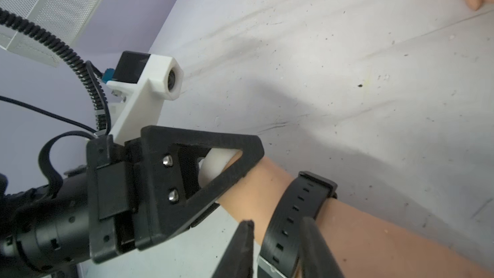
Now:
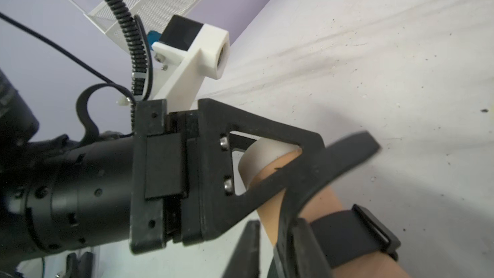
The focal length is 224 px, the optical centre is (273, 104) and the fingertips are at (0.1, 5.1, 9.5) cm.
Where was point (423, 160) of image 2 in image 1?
[320, 131]
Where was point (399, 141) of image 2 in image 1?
[305, 117]
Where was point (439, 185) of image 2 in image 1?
[329, 150]
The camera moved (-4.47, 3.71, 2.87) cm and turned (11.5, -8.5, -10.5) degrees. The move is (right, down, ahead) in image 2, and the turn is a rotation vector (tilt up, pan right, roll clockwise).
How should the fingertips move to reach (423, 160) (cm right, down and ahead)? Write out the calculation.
Same point in image 1: (320, 131)
Lens distortion: small
Without the rotation = (320, 131) rotated by (-11.5, 8.5, 10.5) degrees = (349, 193)
Parallax in x = 349 - 423 = -74 px
Pixels from centre = 349 - 273 = 76 px
Depth = (focal length * move right - pixels from centre * move ahead) / parallax = (224 * (-4.47) - 76 * 2.87) / (-74) = (-1001.28 - 218.12) / (-74) = -1219.4 / (-74) = 16.5 cm
Right of the camera ~ 11.0 cm
Down from the camera ~ 3.9 cm
From the fingertips = (right, down, depth) - fingertips = (11.0, 3.9, 16.5) - (0.1, 5.1, 9.5) = (10.9, -1.2, 7.0) cm
Between the fingers? no
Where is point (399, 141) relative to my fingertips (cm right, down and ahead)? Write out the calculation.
Same point in image 1: (305, 117)
Lens distortion: small
Without the rotation = (305, 117) rotated by (-11.5, 8.5, 10.5) degrees = (334, 174)
Parallax in x = 334 - 399 = -65 px
Pixels from centre = 334 - 273 = 61 px
Depth = (focal length * move right - pixels from centre * move ahead) / parallax = (224 * (-4.47) - 61 * 2.87) / (-65) = (-1001.28 - 175.07) / (-65) = -1176.35 / (-65) = 18.1 cm
Right of the camera = (x - centre x) * depth / focal length = (399 - 273) * 18.1 / 224 = 10.2 cm
Down from the camera = (y - centre y) * depth / focal length = (141 - 104) * 18.1 / 224 = 3.0 cm
From the fingertips = (right, down, depth) - fingertips = (10.2, 3.0, 18.1) - (0.1, 5.1, 9.5) = (10.1, -2.1, 8.6) cm
Between the fingers? no
